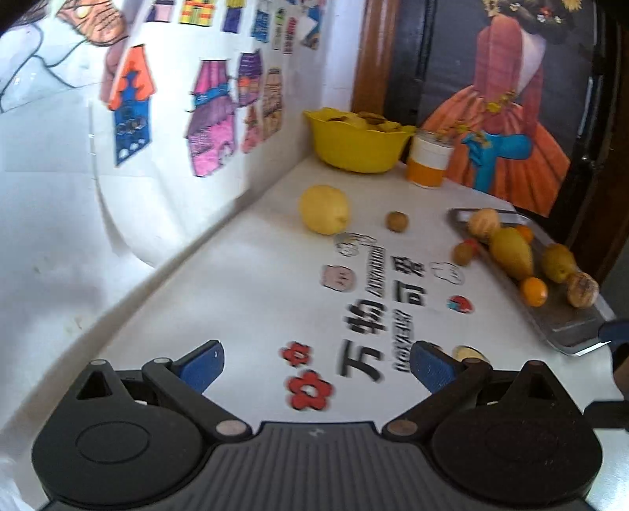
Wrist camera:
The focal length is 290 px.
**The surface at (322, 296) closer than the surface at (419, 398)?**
no

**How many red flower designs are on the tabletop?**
There are two red flower designs on the tabletop.

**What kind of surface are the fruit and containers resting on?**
They are on a white tabletop decorated with printed letters and small pictures.

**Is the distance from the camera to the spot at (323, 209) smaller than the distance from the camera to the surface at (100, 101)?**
no

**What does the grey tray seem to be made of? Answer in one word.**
Metal

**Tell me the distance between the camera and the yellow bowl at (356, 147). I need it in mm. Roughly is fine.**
458 mm

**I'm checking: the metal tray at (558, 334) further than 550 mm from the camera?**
no

